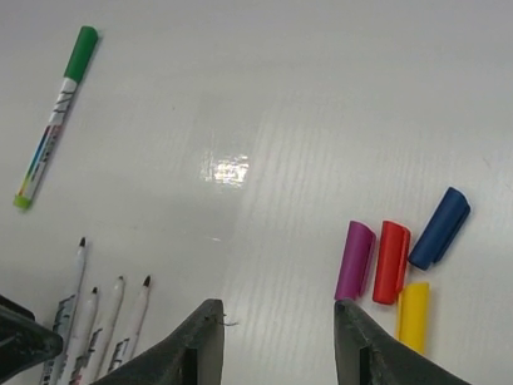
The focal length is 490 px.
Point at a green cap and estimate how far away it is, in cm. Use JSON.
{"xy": [88, 36], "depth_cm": 36.0}
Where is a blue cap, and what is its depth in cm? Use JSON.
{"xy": [444, 225], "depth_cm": 23.7}
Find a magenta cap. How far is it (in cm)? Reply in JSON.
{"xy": [361, 238], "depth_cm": 25.0}
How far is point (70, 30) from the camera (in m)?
0.381
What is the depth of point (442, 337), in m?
0.233
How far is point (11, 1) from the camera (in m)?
0.417
